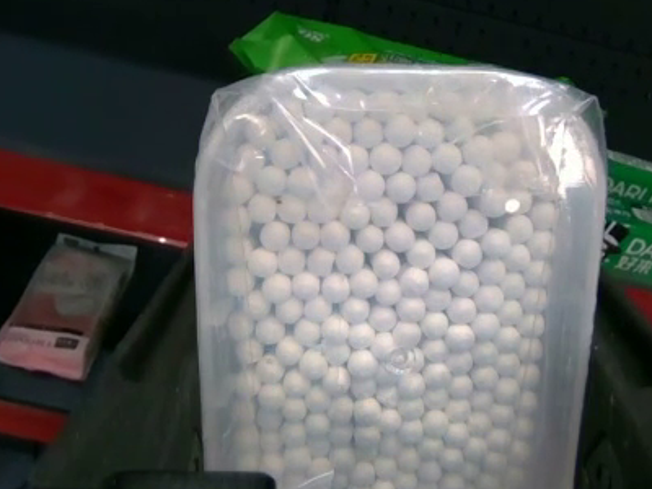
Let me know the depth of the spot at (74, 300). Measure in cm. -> Close to 72.1 centimeters.
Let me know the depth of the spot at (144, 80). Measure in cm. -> Close to 44.2 centimeters.
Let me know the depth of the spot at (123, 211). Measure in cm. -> Close to 36.4 centimeters.
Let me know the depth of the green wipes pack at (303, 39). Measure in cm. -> Close to 31.3 centimeters.
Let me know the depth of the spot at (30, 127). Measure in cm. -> Close to 37.3 centimeters.
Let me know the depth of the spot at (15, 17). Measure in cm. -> Close to 57.3 centimeters.
